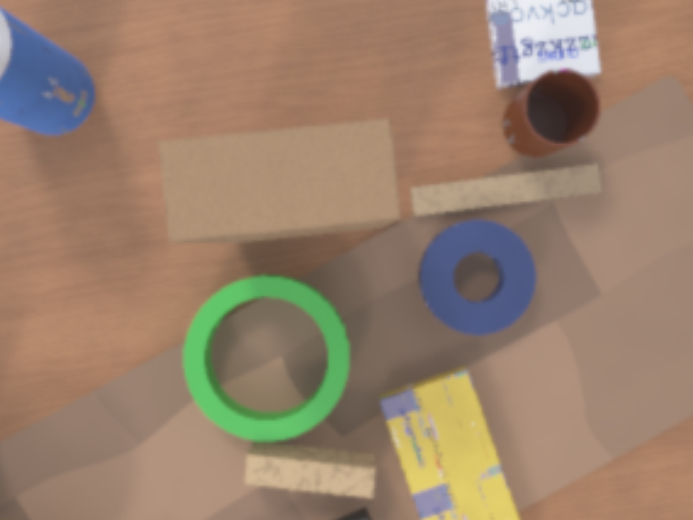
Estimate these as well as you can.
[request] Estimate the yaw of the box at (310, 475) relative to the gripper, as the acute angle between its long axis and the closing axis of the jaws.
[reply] 8 degrees
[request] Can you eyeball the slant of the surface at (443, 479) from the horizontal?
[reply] 0 degrees
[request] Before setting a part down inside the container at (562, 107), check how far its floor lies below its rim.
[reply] 6 cm
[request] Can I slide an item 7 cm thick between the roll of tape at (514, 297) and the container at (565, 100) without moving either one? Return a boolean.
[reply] False
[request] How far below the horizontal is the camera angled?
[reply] 89 degrees
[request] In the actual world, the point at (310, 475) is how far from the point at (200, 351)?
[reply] 10 cm
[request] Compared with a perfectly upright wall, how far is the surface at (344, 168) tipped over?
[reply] 90 degrees
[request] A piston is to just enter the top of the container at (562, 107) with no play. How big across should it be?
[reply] 4 cm
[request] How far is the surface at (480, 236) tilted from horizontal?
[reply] 0 degrees
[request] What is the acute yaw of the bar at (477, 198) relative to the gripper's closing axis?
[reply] 6 degrees
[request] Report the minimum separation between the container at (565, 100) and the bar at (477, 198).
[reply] 1 cm
